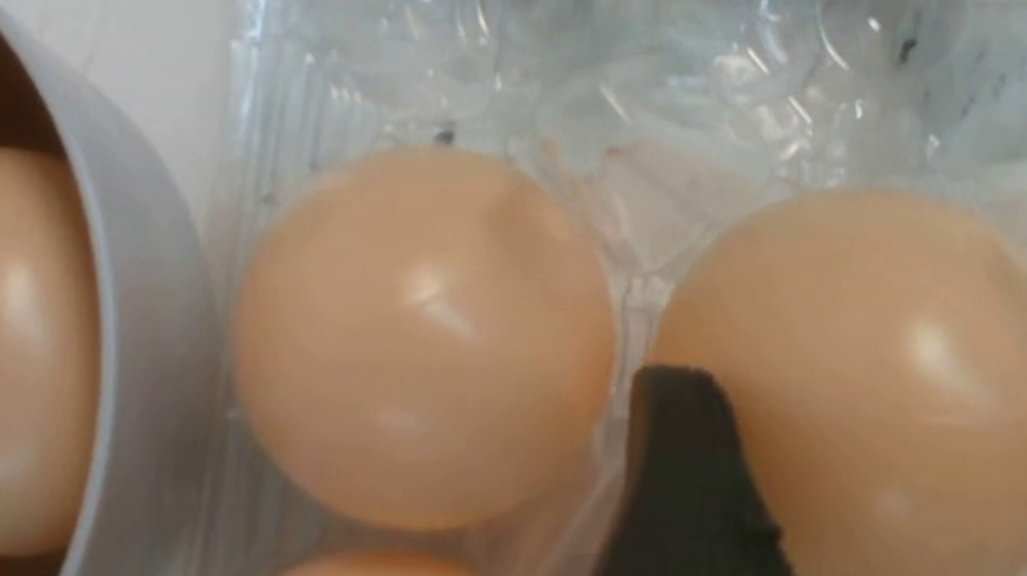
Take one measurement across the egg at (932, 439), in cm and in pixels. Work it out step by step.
Actual size ≈ 4.3 cm
Edges: (773, 207), (1023, 570)
Apparent size = sqrt((1023 - 773)^2 + (570 - 207)^2) = 441 px
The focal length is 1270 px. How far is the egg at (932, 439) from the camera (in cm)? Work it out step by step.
Depth = focal length * actual size / apparent size = 1270 * 4.3 / 441 = 12.4 cm
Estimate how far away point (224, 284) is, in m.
0.18
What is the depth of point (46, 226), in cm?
15.4
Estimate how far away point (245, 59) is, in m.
0.19
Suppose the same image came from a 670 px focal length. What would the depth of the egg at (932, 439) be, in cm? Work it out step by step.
Depth = focal length * actual size / apparent size = 670 * 4.3 / 441 = 6.5 cm
